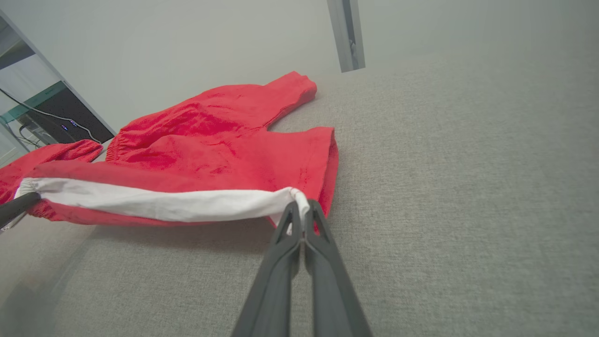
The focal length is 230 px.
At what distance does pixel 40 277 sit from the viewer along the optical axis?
250 mm

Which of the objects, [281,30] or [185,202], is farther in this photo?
[281,30]

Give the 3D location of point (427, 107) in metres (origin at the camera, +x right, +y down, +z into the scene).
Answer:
(0.134, -0.083, 0.239)

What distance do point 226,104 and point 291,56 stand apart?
1.428 feet

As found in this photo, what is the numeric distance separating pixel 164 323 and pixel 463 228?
217mm

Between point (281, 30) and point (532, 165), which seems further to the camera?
point (281, 30)

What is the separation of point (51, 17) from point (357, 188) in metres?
1.066

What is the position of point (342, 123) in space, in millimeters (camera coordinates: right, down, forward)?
(50, -72, 263)

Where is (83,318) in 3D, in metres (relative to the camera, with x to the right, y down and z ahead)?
(-0.190, 0.117, 0.194)

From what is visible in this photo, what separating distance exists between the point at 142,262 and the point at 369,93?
1.040ft

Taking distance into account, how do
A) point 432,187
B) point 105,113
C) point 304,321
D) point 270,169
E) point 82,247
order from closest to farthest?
1. point 304,321
2. point 432,187
3. point 270,169
4. point 82,247
5. point 105,113

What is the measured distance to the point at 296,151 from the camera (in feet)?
0.638

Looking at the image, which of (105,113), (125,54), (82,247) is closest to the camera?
(82,247)

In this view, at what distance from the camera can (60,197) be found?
0.194 metres

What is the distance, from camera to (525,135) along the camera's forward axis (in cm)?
17.6

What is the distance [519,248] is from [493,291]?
0.031 metres

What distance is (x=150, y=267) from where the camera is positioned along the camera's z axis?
0.203m

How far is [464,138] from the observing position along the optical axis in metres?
0.192

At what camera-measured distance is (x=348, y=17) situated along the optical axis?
56.6cm

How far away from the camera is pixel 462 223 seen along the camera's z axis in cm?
14.4

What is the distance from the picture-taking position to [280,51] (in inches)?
25.25

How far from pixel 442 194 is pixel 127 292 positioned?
26.6cm

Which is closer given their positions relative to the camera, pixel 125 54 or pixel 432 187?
pixel 432 187
